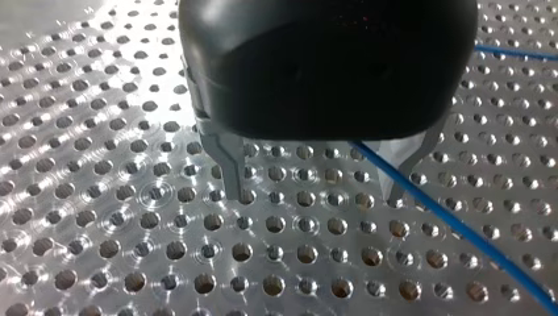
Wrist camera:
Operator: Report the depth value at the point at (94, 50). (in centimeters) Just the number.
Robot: 25.0
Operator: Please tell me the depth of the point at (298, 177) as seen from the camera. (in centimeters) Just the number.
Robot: 20.0
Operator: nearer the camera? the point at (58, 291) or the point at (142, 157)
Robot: point at (58, 291)
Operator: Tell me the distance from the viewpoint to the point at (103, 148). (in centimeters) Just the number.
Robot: 20.6
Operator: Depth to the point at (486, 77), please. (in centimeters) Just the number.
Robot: 24.8
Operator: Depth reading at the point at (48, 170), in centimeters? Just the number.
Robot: 19.7
